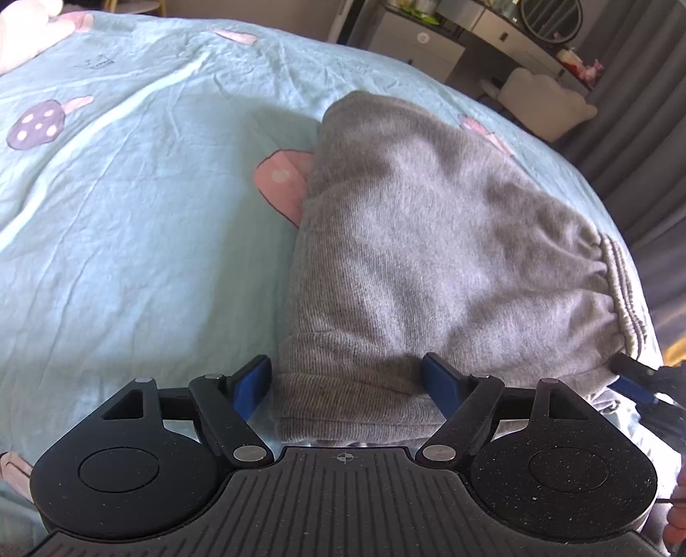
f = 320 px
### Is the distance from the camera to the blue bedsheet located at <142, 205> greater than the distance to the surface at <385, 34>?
No

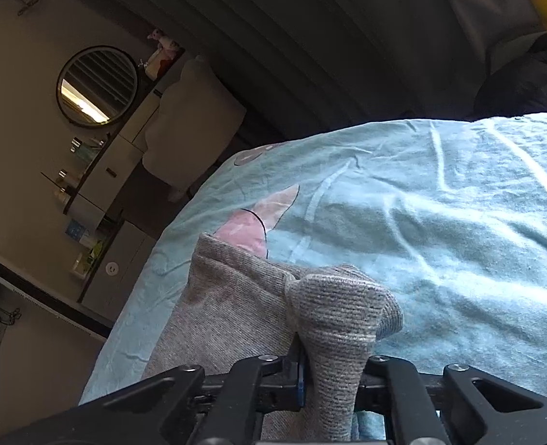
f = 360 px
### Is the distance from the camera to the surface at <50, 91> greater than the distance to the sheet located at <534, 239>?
Yes

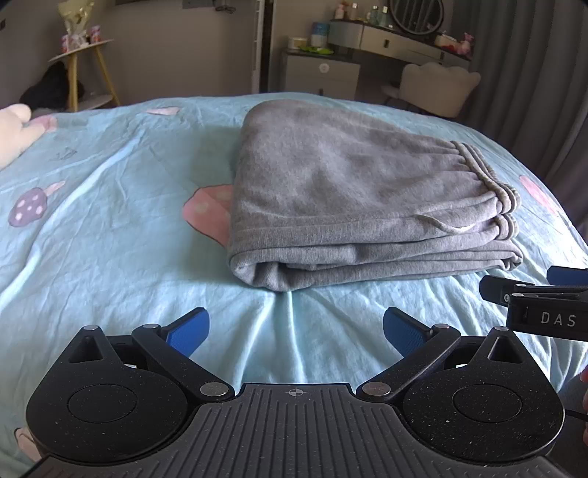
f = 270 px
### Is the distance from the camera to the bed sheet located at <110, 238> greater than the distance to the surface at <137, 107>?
No

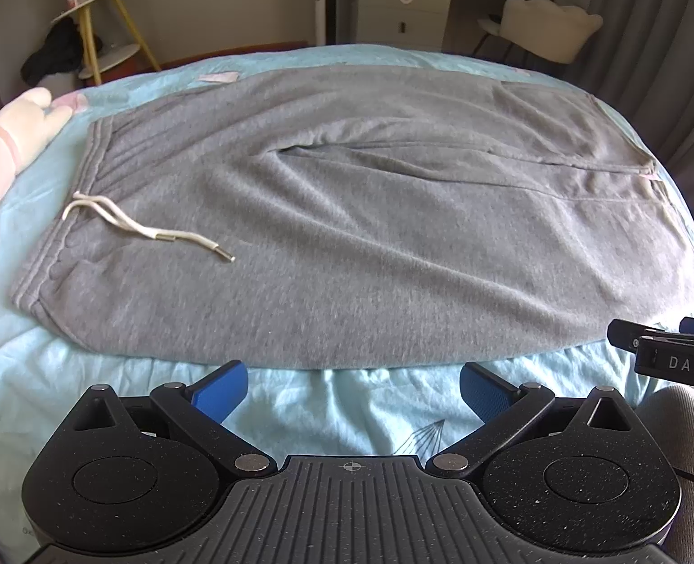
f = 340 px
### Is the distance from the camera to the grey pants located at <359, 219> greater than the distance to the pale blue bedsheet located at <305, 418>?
Yes

